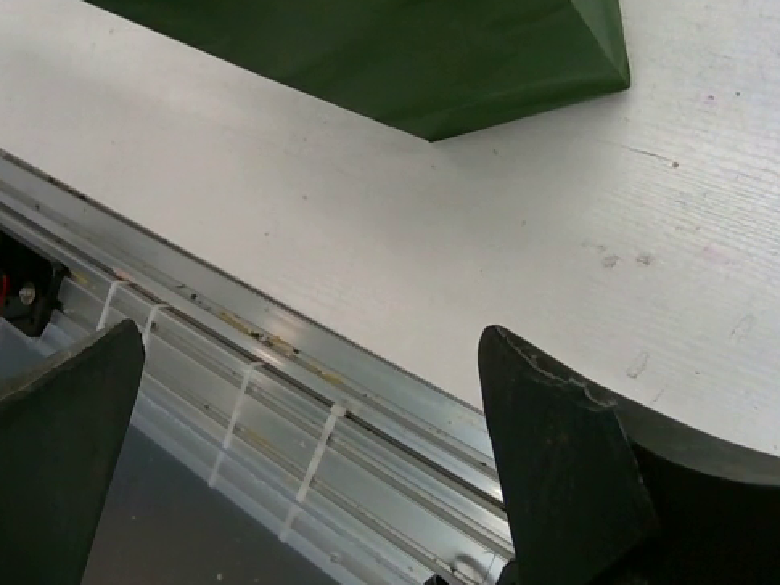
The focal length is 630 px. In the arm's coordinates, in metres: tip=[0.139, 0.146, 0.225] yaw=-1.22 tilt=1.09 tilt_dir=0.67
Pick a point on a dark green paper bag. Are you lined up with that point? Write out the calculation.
Dark green paper bag: at (443, 5)
Going straight down, the gripper lands at: (531, 339)
Gap right in the picture ≈ 0.013 m (as if seen from straight overhead; perspective puts the point's pixel left of the landing spot)
Gap up in the picture ≈ 0.108 m
Picture right, in the arm's axes = (cos(yaw), sin(yaw)) = (cos(-1.22), sin(-1.22)) = (0.344, -0.939)
Picture up, in the arm's axes = (-sin(yaw), cos(yaw)) = (0.939, 0.344)
Move = gap right × picture right + gap up × picture up = 0.013 × (0.344, -0.939) + 0.108 × (0.939, 0.344) = (0.106, 0.025) m
Goal = tip + move = (0.139, 0.146) + (0.106, 0.025) = (0.245, 0.171) m
Length of the move = √(0.106² + 0.025²) = 0.109 m
Lined up (within 0.02 m)? 0.109 ≥ 0.02, so no
